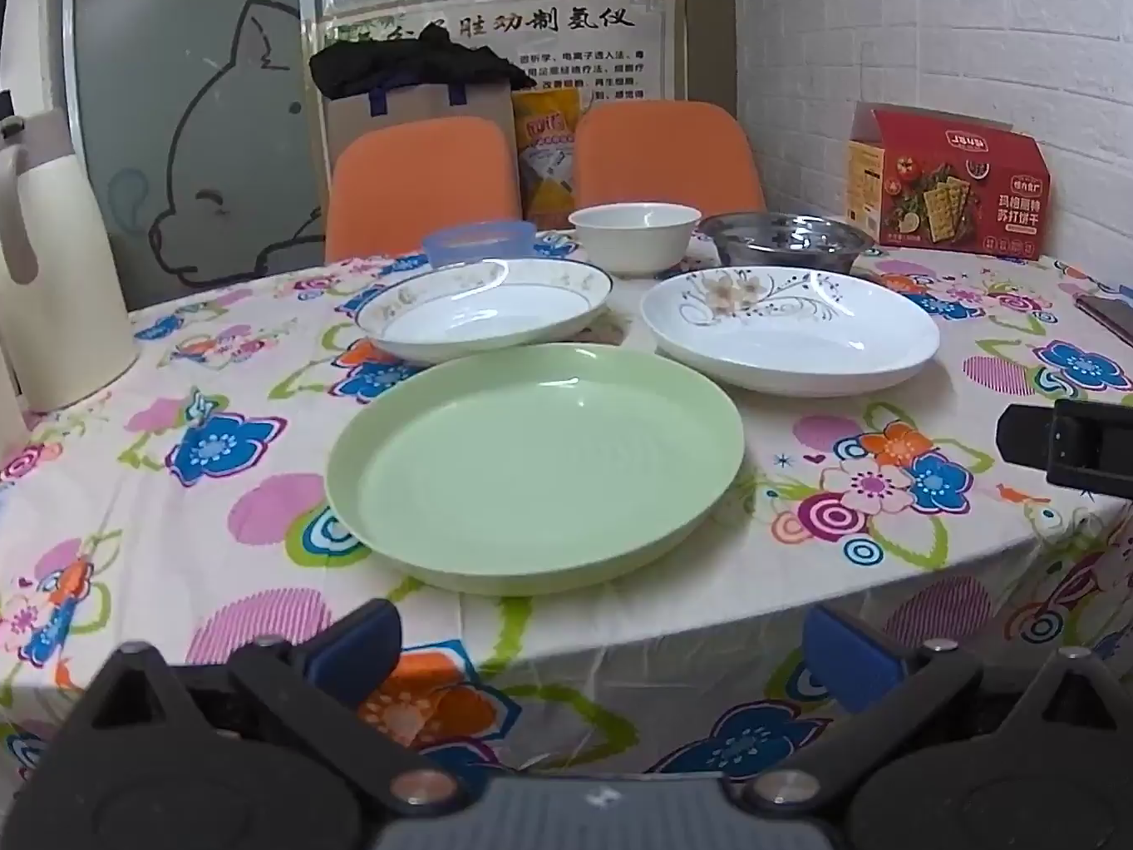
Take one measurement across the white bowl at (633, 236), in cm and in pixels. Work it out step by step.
Real size ~ 9.5 cm
Opposite edges: (576, 239), (689, 239)
Size in the image = 689 - 576 = 113 px
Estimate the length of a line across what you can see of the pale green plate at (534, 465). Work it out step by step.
Real size ~ 17.2 cm
Opposite edges: (328, 499), (745, 440)
Size in the image = sqrt((745 - 328)**2 + (499 - 440)**2) = 421 px
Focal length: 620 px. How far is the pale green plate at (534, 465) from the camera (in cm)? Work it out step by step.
Distance from the camera = focal length * real size / size in the image = 620 * 17.2 / 421 = 25.3 cm
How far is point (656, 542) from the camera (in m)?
0.203
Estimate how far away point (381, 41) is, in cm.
119.1
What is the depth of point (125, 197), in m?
1.233
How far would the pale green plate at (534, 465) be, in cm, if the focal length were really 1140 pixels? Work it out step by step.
Distance from the camera = focal length * real size / size in the image = 1140 * 17.2 / 421 = 46.6 cm
